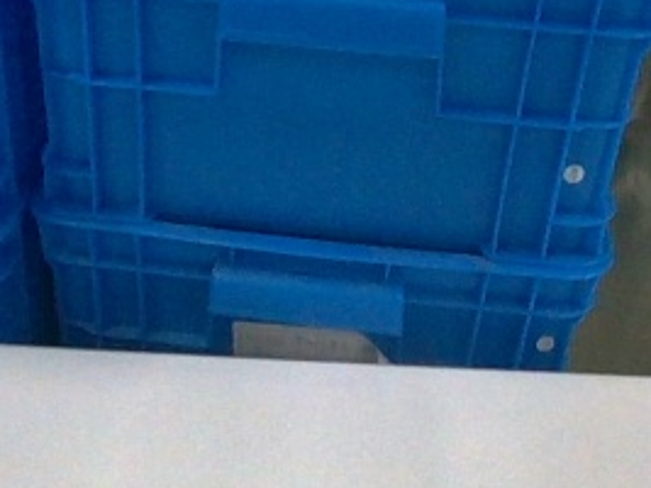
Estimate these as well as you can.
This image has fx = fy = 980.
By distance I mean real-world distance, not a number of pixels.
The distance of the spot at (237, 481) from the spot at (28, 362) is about 13 centimeters.
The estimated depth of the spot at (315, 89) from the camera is 48 centimeters.
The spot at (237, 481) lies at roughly 44 centimeters from the camera.
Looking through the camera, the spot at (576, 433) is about 49 centimeters away.
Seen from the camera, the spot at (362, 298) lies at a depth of 52 centimeters.
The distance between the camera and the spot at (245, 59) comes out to 47 centimeters.
